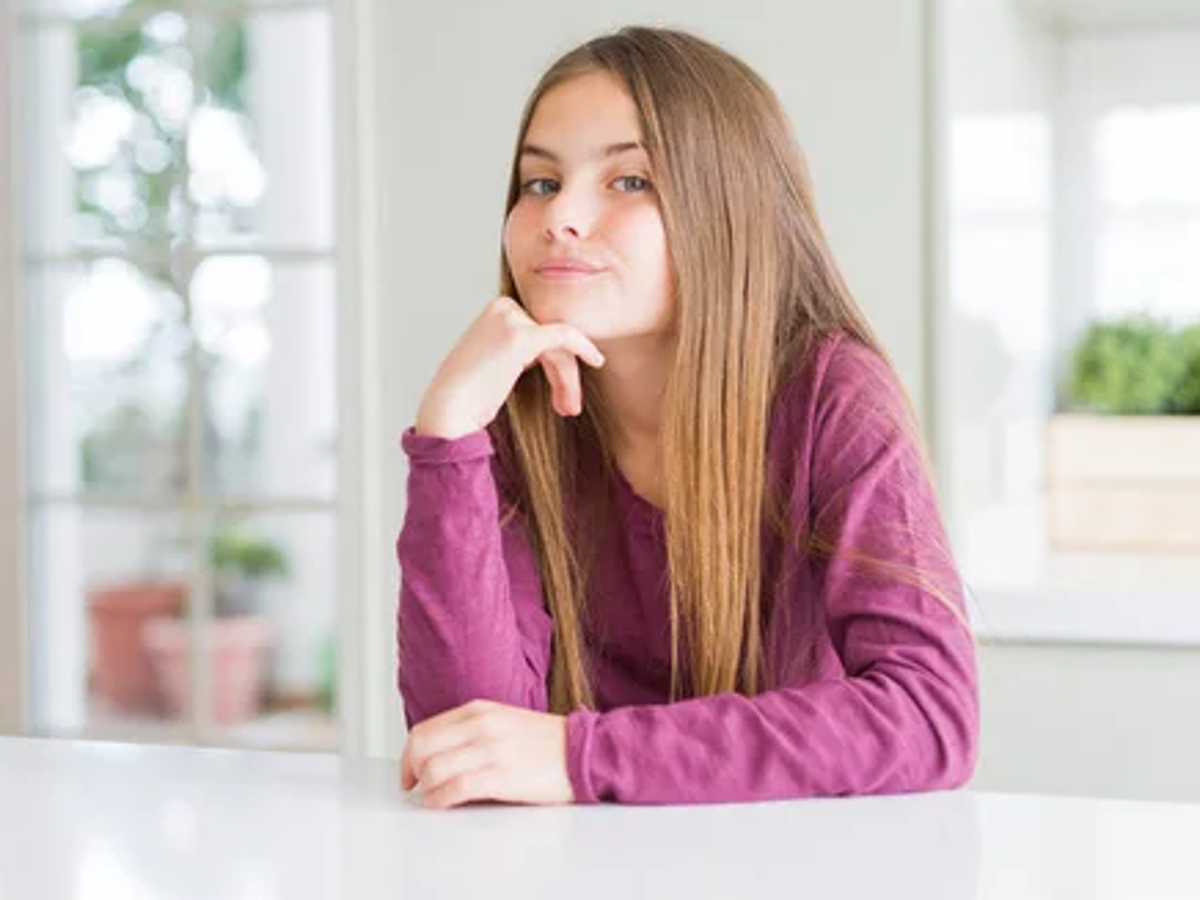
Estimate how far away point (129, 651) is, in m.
4.828
